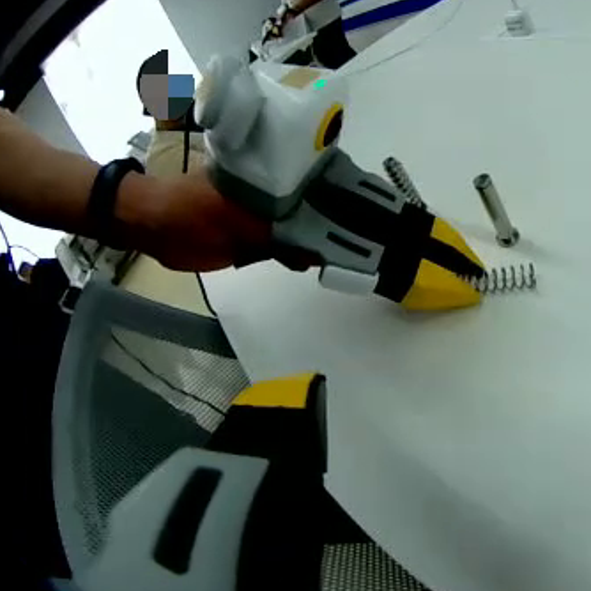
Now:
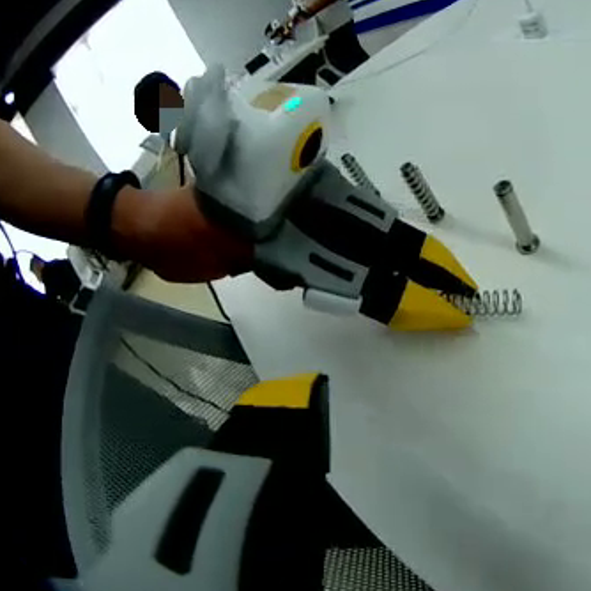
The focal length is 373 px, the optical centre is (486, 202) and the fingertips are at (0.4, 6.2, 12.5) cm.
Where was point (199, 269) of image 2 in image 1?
[204, 255]
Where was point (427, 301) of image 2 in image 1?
[440, 278]
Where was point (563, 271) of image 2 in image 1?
[550, 264]
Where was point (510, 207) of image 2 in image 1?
[490, 201]
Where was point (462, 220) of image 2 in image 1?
[443, 212]
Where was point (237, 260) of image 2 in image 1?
[250, 243]
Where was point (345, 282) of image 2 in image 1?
[363, 258]
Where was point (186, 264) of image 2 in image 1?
[192, 249]
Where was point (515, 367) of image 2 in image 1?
[516, 358]
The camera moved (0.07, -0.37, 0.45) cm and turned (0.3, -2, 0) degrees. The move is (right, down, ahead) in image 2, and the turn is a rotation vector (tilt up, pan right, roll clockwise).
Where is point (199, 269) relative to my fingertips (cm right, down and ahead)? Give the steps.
Same point in image 1: (204, 255)
Lens distortion: too large to triangulate
Depth ≈ 18.0 cm
Right of the camera ≈ -18.0 cm
Down from the camera ≈ 4.2 cm
From the fingertips = (right, down, depth) - fingertips = (-18.0, 4.2, 18.0) - (0.4, 6.2, 12.5) = (-18.4, -2.0, 5.5) cm
Between the fingers? no
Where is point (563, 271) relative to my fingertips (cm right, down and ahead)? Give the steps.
Same point in image 1: (550, 264)
Lens distortion: small
Corrected for the turn = (550, 264) rotated by (-0.3, 2, 0) degrees = (564, 266)
Shift in y = 266 - 271 = -5 px, too small to triangulate
Depth ≈ 23.7 cm
Right of the camera ≈ 5.0 cm
Down from the camera ≈ 4.5 cm
From the fingertips = (right, down, depth) - fingertips = (5.0, 4.5, 23.7) - (0.4, 6.2, 12.5) = (4.6, -1.7, 11.2) cm
Between the fingers? no
